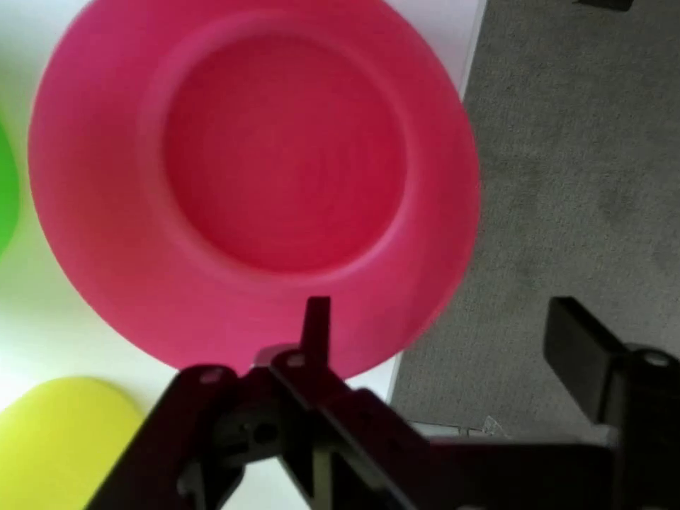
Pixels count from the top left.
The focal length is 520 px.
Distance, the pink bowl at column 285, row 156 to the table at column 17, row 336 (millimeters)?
141
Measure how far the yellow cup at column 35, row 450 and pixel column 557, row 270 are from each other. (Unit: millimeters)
984
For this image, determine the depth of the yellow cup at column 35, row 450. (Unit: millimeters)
181
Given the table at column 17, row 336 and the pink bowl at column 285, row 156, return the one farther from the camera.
table
